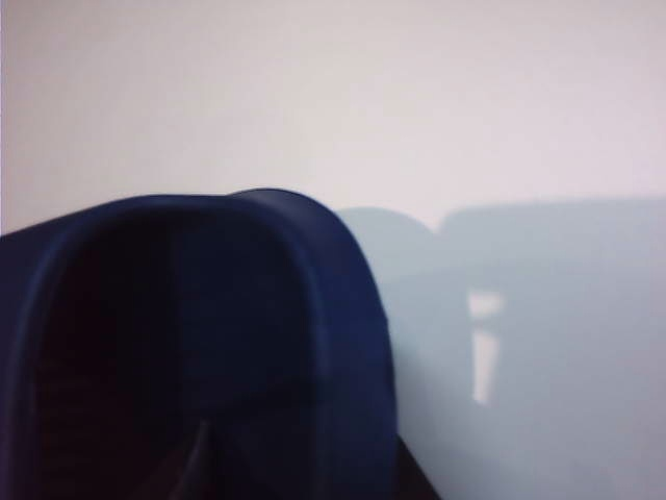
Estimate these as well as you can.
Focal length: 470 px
Is the spot at (584, 439) less than 150mm from the camera?
Options: No | Yes
Answer: Yes
depth from camera for the spot at (616, 17)
Options: 71mm | 133mm
Answer: 133mm
Depth-wise, the spot at (39, 34) or the spot at (208, 105): which comes first?
Options: the spot at (39, 34) | the spot at (208, 105)
Answer: the spot at (208, 105)
Estimate the true distance between the spot at (428, 33) and the spot at (584, 439).
Options: 135mm | 283mm
Answer: 135mm
Let me know whether the spot at (428, 33) is farther from the camera than 80mm.
Options: Yes | No
Answer: Yes
Depth reading at the spot at (471, 348)?
Options: 131mm | 16mm | 65mm | 32mm
Answer: 131mm
I need the actual distance from the spot at (39, 34) to the spot at (208, 105), not the on-screen one.
Options: 81mm | 173mm | 252mm | 118mm
Answer: 252mm
